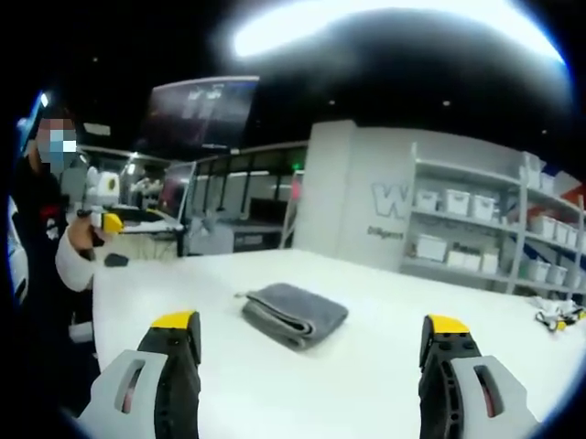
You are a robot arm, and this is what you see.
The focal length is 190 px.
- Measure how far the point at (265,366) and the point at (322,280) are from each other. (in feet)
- 1.7 ft.
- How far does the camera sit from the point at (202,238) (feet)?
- 8.2 ft.
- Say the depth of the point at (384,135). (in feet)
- 8.7 ft.
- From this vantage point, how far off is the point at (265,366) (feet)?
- 0.8 ft.
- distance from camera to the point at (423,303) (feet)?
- 1.9 ft.
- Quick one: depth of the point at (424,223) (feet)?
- 7.6 ft.
